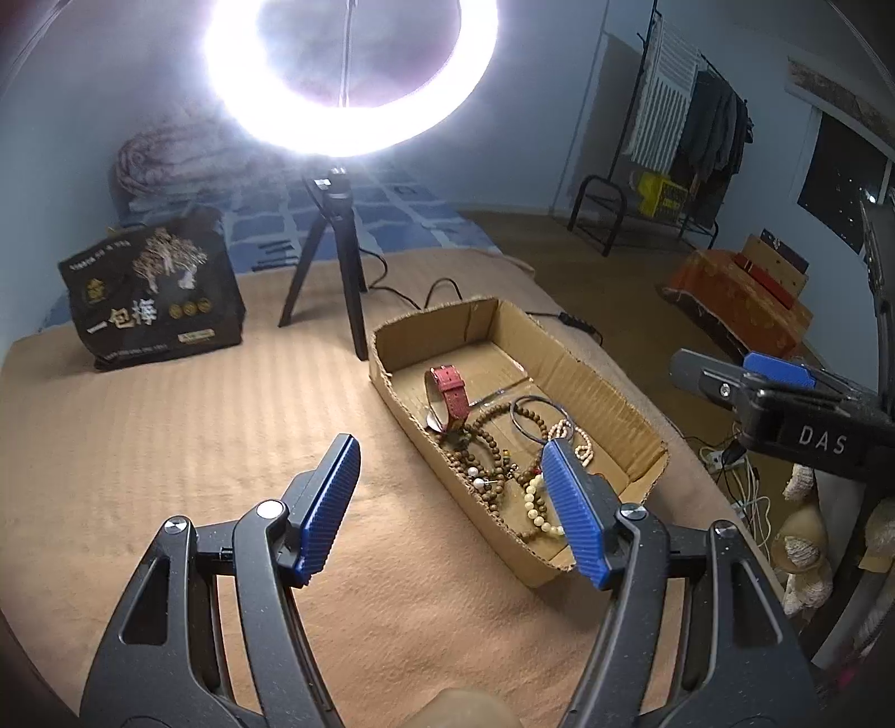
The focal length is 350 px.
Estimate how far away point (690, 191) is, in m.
1.718
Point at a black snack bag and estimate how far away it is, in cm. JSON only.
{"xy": [156, 292], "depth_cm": 27.8}
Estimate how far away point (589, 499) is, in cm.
8.2
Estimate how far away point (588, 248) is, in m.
1.704
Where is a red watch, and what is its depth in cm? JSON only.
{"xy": [446, 390], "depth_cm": 27.1}
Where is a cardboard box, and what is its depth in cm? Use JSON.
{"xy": [498, 350], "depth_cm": 40.6}
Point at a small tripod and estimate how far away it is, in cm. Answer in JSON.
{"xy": [337, 213], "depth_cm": 31.6}
